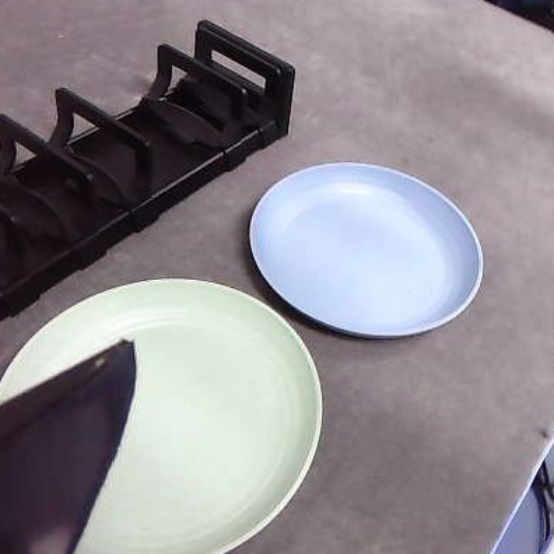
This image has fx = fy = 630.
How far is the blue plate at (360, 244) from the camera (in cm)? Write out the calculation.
True span: about 20.2 cm
Opposite edges: (252, 221), (480, 279)
Span in the image = sqrt((480 - 252)^2 + (279 - 221)^2) = 235 px
Distance from the camera = focal length * true span / span in the image = 630 * 20.2 / 235 = 54.2 cm
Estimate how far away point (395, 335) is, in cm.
48.7
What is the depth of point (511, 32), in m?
0.926
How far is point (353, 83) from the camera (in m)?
0.756
